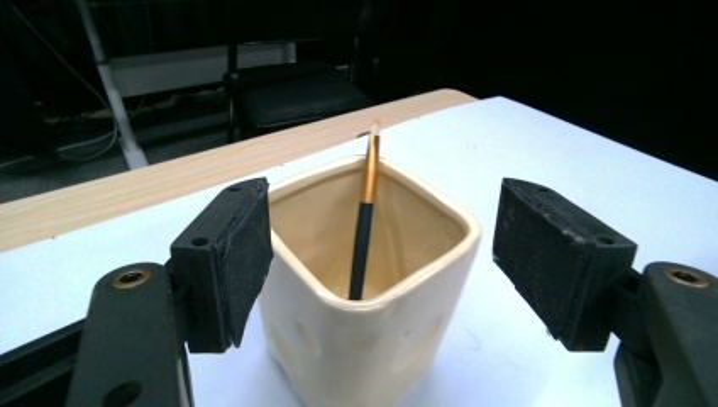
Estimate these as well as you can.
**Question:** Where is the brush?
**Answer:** The brush is in the cream cup.

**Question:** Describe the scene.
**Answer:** A cream, rounded-square cup with a slim brush in it stands on a white surface with a wooden edge behind it. Two black gripper jaws are on either side of the cup. The background is dark, with a black chair and some cables on the floor.

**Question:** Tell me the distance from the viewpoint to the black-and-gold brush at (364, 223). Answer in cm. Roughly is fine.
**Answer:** 19 cm

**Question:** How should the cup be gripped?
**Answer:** Gently by its sides, keeping it upright.

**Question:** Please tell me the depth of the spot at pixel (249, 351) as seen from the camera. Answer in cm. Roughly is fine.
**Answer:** 22 cm

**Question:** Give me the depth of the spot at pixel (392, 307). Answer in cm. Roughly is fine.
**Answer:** 13 cm

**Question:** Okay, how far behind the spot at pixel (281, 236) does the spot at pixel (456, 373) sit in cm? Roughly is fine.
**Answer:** 3 cm

